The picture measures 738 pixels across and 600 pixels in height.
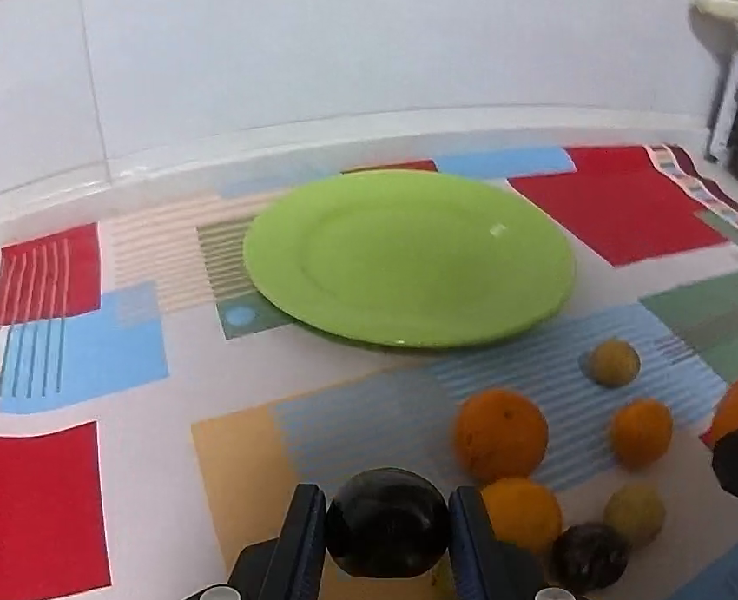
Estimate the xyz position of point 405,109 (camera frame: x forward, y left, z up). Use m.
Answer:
(0.463, -0.031, 0.173)

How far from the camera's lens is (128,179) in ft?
1.279

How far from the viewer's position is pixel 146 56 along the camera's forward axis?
13.72 inches

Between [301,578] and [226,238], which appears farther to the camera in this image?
[226,238]

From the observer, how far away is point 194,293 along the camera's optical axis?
1.100 ft

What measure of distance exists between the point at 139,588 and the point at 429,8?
0.456 metres

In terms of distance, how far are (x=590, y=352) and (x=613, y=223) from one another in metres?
0.186

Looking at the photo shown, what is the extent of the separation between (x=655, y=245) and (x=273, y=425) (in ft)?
1.137

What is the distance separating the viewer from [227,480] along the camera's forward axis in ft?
0.728

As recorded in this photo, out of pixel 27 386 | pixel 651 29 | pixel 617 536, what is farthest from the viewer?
pixel 651 29

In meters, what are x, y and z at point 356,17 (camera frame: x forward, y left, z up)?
(0.395, 0.012, 0.233)

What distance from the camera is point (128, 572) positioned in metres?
0.182

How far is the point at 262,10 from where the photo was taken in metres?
0.363

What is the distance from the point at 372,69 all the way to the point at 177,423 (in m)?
0.329

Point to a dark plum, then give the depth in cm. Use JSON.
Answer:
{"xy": [389, 510], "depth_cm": 10.7}

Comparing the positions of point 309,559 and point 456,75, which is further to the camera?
point 456,75

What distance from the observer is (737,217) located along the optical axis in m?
0.475

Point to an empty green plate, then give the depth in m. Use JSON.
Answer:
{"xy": [411, 259], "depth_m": 0.360}

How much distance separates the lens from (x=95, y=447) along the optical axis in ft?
0.766
